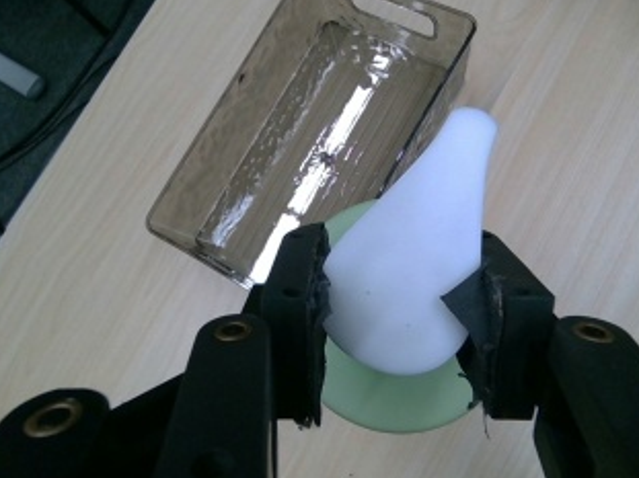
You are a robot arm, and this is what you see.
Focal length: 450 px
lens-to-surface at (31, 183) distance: 1.238 metres
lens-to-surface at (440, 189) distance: 0.092 metres
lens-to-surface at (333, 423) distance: 0.369 metres
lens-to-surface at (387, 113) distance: 0.406 metres
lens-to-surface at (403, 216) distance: 0.094 metres
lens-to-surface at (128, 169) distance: 0.459 metres
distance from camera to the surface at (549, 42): 0.386 metres
